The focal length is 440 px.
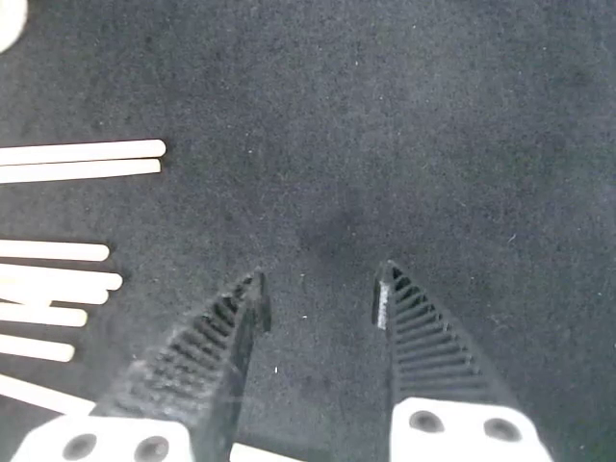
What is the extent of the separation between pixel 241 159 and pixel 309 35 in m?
0.052

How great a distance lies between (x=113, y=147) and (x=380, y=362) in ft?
0.414

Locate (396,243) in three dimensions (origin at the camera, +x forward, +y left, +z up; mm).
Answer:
(163, -35, -7)

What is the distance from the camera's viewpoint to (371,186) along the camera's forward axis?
0.162 metres

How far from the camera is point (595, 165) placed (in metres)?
0.163

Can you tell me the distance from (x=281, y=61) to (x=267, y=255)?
7.1 centimetres

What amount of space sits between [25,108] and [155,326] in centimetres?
9.2

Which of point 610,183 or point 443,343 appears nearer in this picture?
point 443,343

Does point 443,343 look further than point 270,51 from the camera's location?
No

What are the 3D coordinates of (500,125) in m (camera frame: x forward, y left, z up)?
(0.162, -0.074, 0.037)

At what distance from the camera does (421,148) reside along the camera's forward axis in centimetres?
16.2

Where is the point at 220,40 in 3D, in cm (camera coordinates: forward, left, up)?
(15.9, 3.0, 6.7)

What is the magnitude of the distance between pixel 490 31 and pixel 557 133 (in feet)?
0.148

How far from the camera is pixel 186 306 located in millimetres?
161

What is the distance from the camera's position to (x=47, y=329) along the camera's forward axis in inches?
6.29

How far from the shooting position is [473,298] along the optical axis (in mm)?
164

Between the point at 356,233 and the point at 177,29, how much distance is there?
0.099 metres

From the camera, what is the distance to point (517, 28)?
0.161m

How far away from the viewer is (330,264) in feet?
0.533

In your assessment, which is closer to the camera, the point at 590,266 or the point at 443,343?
the point at 443,343

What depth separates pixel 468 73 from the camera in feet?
0.529
